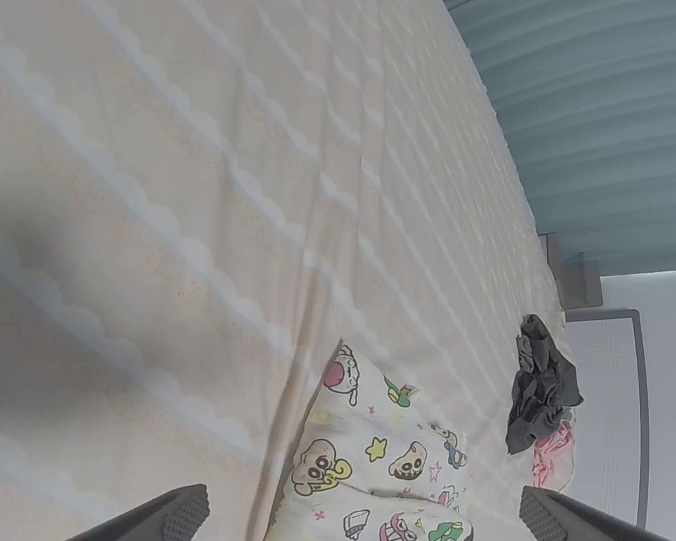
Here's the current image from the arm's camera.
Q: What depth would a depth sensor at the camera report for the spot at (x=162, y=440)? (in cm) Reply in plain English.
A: The spot at (x=162, y=440) sits about 16.5 centimetres away.
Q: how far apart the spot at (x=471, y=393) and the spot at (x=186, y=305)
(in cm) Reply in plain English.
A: Best guess: 49.3 centimetres.
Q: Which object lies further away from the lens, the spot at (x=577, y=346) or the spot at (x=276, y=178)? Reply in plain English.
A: I think the spot at (x=577, y=346).
